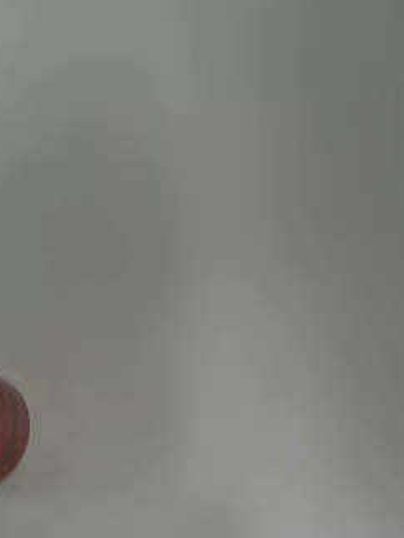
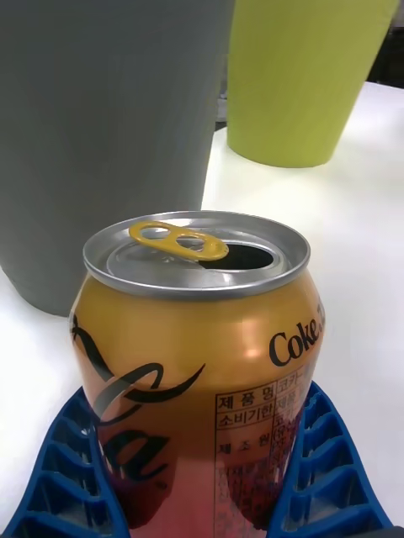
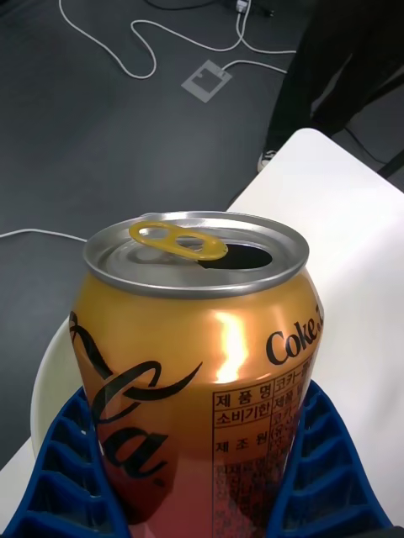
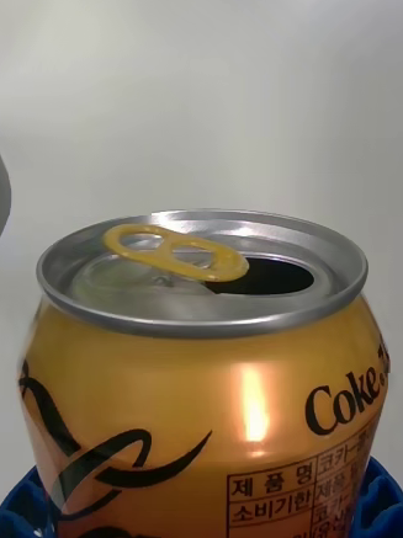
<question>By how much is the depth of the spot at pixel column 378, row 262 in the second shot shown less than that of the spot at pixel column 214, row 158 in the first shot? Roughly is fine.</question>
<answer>10 cm.</answer>
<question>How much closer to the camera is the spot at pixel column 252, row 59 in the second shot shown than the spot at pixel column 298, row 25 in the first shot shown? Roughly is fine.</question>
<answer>9 cm.</answer>
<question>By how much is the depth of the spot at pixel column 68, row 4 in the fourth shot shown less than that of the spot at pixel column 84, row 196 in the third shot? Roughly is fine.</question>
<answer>90 cm.</answer>
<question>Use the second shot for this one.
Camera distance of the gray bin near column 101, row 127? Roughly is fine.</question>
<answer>About 14 cm.</answer>
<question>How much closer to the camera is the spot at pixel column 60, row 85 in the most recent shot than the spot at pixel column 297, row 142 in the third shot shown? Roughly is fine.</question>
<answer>19 cm.</answer>
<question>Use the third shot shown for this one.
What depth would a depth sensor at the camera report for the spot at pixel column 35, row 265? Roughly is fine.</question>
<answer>About 125 cm.</answer>
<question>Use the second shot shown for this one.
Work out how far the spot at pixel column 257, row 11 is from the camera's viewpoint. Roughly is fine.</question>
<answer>About 33 cm.</answer>
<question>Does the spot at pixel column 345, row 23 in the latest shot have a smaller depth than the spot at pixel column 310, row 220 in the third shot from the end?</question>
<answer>No.</answer>
